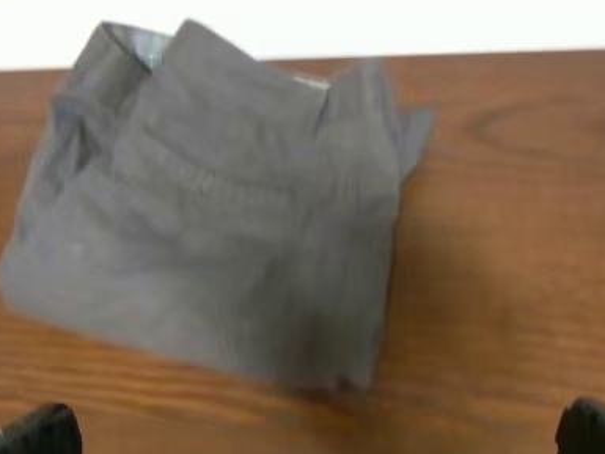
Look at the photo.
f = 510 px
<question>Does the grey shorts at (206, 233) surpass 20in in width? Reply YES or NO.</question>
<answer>NO</answer>
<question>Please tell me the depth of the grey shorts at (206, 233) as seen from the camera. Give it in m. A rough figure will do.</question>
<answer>Estimated at 0.36m.</answer>
